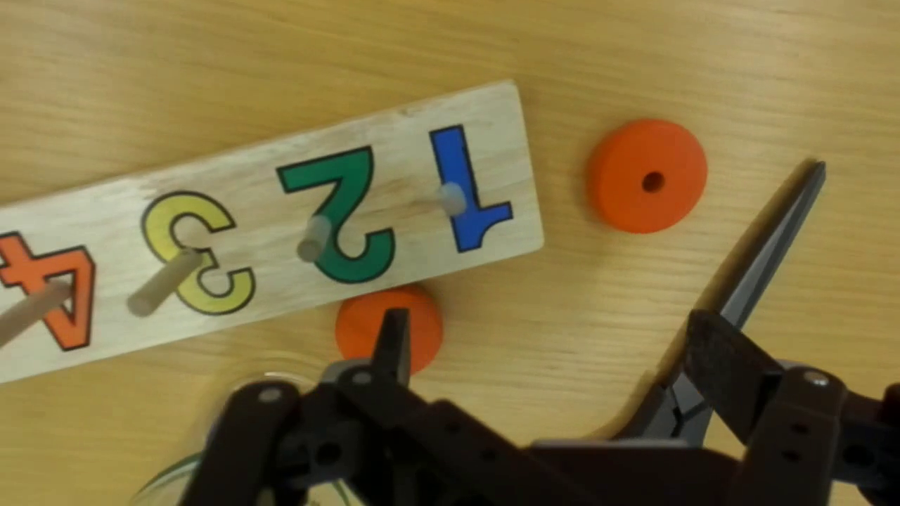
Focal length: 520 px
The gripper's maximum opening is 0.59in. Is the round orange block at [648, 160] narrow enough to go between the fingers? (Y/N)
N
Which direction on screen, down or up, brings the orange numeral to the wooden number board at [361, 171]?
up
Which horizontal direction does the wooden number board at [361, 171] take toward the round orange block at [648, 160] in this image, right or left?
right
Which way along the image's horizontal axis does the orange numeral need to go to meet the round orange block at [648, 160]? Reply with left or right.
right
